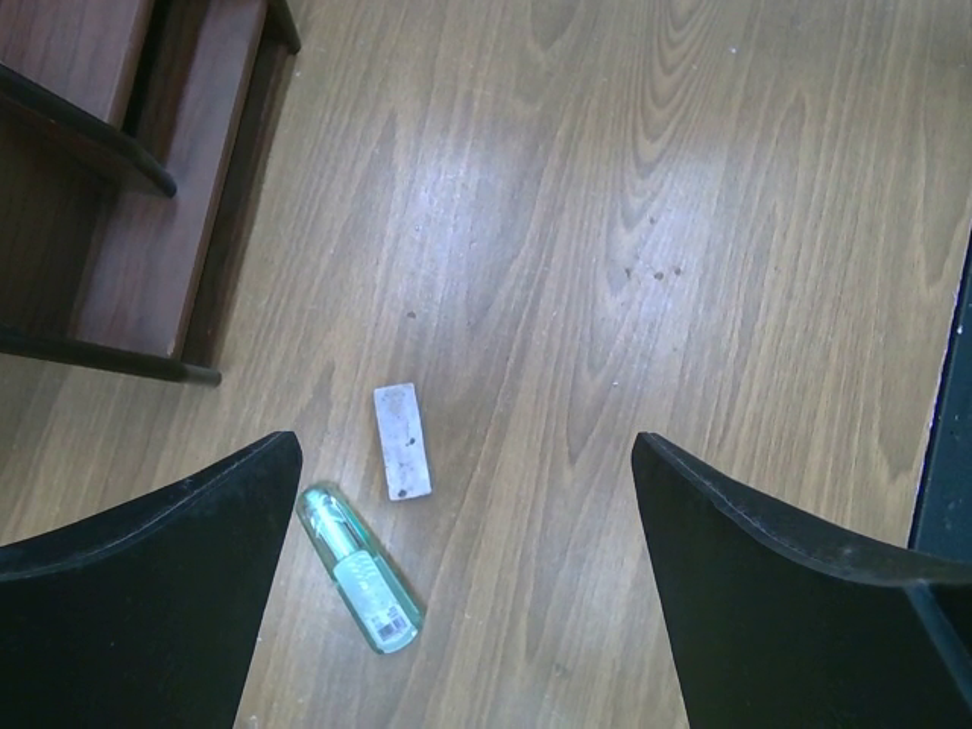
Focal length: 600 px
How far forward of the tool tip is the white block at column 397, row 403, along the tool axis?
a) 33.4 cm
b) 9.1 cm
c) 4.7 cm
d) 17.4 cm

b

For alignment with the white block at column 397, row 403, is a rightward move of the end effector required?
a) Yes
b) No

b

